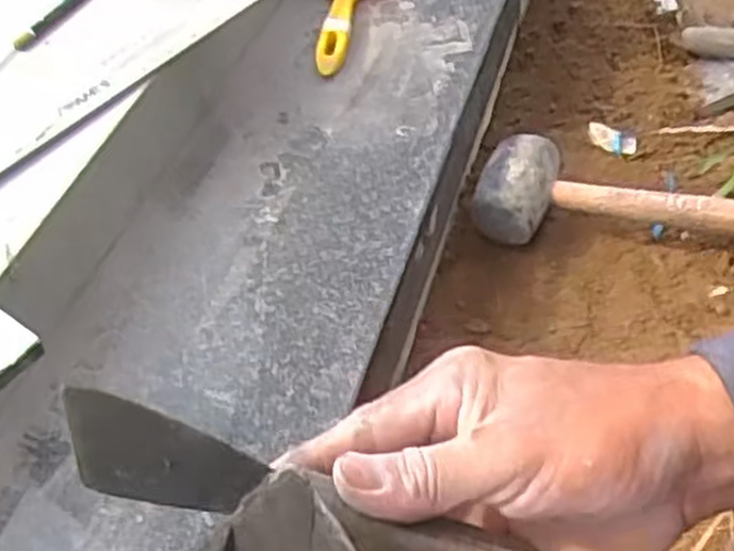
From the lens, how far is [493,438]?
0.26 m

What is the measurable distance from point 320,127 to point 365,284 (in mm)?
167

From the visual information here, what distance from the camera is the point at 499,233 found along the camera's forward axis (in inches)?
27.68

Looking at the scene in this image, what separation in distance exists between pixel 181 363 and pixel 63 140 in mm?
172

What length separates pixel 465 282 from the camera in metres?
0.70

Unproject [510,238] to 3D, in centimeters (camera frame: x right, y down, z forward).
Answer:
(12.2, -3.2, 70.3)

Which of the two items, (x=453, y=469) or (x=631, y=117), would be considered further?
(x=631, y=117)

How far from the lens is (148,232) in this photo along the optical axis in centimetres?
60.4

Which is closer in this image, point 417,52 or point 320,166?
point 320,166

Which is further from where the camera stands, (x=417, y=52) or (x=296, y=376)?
(x=417, y=52)

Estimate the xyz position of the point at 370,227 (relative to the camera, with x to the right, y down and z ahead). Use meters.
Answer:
(0.002, -0.035, 0.609)

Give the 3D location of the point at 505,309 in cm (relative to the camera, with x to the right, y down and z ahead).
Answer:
(11.2, 2.8, 67.4)

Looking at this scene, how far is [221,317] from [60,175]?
5.45 inches

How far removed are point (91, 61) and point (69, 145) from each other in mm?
86

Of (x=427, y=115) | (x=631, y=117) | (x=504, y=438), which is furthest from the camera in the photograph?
(x=631, y=117)

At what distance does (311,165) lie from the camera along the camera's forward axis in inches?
25.71

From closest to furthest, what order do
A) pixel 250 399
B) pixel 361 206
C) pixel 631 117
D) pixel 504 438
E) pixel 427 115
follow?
1. pixel 504 438
2. pixel 250 399
3. pixel 361 206
4. pixel 427 115
5. pixel 631 117

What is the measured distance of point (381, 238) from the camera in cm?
60.3

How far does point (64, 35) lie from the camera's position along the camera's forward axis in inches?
25.13

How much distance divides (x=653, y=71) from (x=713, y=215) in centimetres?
27.4

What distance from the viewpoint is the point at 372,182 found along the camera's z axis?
64.0 centimetres

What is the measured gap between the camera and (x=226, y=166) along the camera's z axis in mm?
653

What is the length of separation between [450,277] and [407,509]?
448 mm
